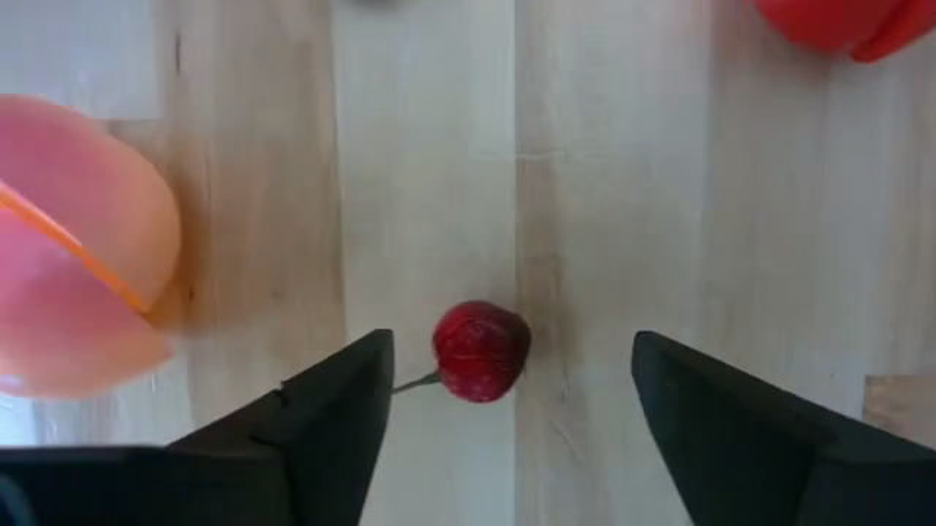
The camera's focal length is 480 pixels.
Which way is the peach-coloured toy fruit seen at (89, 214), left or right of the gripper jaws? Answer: left
